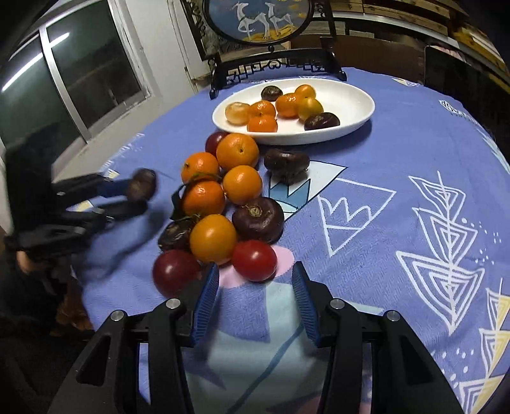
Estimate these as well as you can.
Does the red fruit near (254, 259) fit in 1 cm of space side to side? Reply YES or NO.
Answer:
NO
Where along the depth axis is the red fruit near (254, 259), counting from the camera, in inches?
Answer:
Estimated at 5 in.
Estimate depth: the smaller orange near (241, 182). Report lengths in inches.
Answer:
Depth: 7 in.
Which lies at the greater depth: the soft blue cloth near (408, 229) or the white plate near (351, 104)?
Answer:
That's the white plate.
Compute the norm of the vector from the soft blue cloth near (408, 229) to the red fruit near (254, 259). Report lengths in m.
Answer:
It's about 0.13 m.
